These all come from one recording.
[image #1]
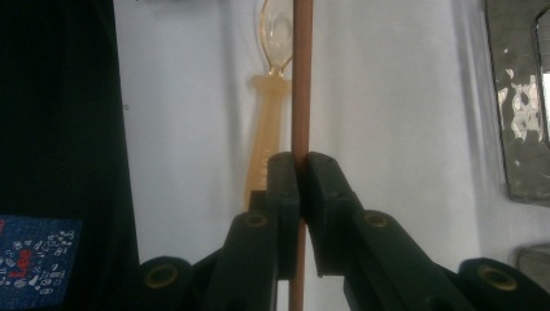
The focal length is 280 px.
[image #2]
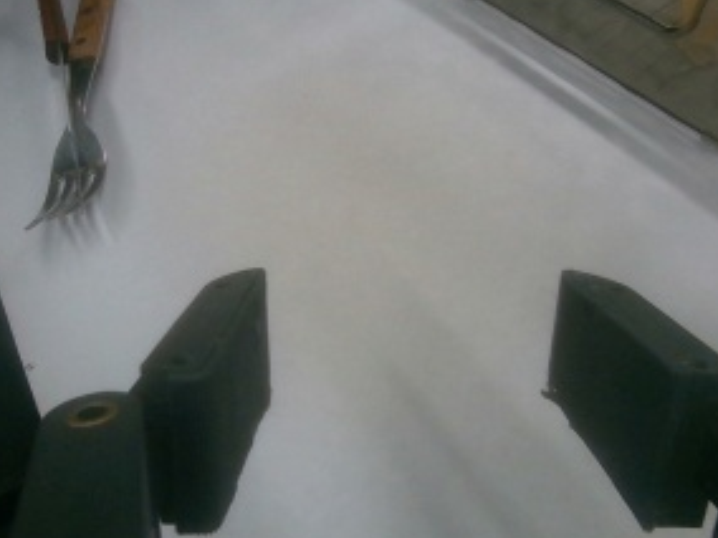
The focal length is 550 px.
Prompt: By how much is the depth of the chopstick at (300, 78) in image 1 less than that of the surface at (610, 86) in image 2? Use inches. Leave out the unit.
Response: 5.2

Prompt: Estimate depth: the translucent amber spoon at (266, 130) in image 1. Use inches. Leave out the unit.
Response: 6.5

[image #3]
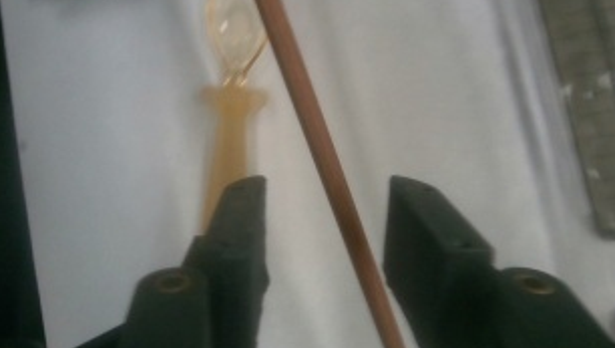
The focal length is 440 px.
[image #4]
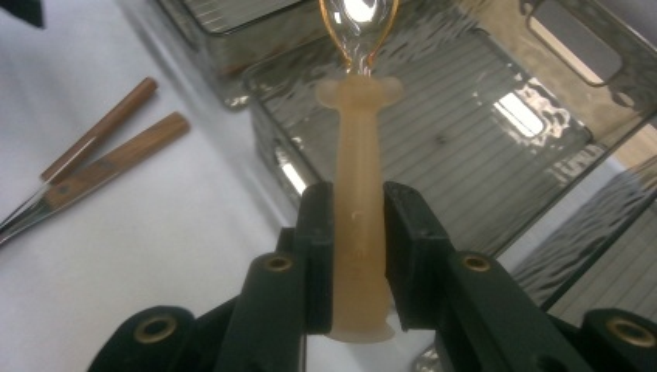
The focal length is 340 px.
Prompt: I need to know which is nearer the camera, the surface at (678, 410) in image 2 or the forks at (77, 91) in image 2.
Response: surface at (678, 410) in image 2

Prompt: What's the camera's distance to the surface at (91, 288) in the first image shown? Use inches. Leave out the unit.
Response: 7.0

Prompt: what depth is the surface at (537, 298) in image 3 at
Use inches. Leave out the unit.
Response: 2.6

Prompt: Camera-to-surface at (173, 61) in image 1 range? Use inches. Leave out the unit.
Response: 6.3

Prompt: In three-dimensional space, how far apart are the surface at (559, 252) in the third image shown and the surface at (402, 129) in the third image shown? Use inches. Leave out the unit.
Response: 3.7

